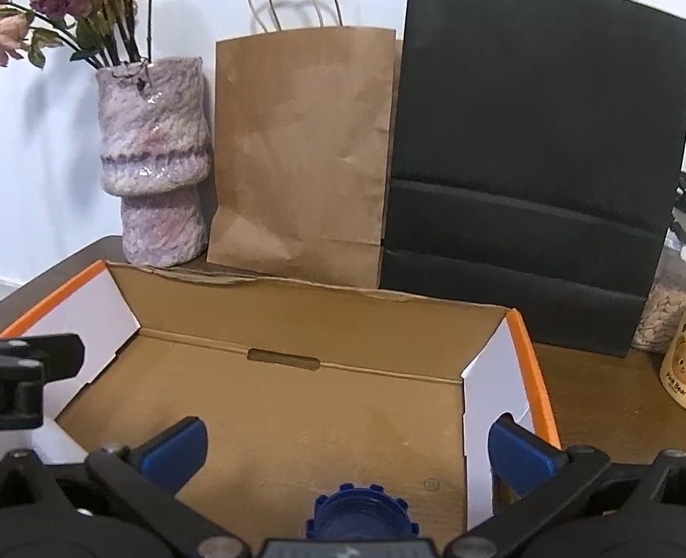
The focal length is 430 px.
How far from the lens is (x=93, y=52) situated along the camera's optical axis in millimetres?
381

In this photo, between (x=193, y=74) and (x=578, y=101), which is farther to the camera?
(x=193, y=74)

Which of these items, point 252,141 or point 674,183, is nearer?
point 674,183

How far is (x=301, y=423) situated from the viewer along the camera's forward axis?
0.276 m

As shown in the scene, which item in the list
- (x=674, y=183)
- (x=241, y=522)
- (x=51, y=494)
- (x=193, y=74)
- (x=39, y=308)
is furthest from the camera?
(x=193, y=74)

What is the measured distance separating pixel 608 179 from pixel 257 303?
0.305 m

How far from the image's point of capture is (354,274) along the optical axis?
44.3 cm

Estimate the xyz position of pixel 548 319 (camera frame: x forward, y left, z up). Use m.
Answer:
(0.368, -0.191, -0.034)

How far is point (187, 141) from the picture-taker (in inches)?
17.17

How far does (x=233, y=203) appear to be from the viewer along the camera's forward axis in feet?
1.596

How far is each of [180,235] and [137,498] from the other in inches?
17.99

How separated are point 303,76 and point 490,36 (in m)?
0.187

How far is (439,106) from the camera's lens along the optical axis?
0.332 meters

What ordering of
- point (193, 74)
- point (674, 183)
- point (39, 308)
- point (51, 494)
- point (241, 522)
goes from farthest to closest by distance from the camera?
point (193, 74), point (674, 183), point (39, 308), point (241, 522), point (51, 494)

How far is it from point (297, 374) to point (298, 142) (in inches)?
9.11

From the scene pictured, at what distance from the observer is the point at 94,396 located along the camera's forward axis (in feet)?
0.923

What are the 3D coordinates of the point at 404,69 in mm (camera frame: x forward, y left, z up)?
(328, -50, 176)

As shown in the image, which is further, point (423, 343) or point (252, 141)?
point (252, 141)

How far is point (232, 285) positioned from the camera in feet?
1.050

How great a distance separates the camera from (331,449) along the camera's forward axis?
25.7 centimetres

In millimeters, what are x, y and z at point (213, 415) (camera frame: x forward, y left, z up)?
(277, 90, -92)

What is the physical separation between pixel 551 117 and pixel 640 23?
0.126 meters

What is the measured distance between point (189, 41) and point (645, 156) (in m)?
0.518
